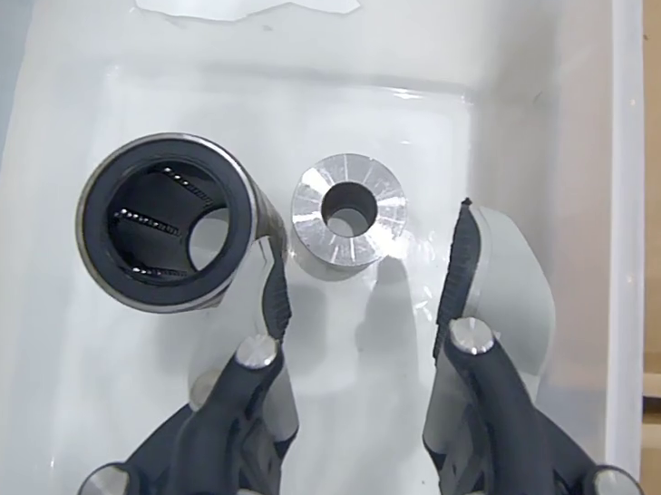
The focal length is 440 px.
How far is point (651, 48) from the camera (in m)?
0.212
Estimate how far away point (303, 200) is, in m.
0.144
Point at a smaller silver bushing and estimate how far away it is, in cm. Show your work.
Pixel: (349, 207)
Edge pixels: (292, 210), (406, 210)
Size in the image = 406 − 292 = 114 px
Actual size ≈ 3.8 cm
Distance = focal length × actual size ÷ size in the image = 440 × 3.8 ÷ 114 = 14.7 cm
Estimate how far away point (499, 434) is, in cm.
7.2
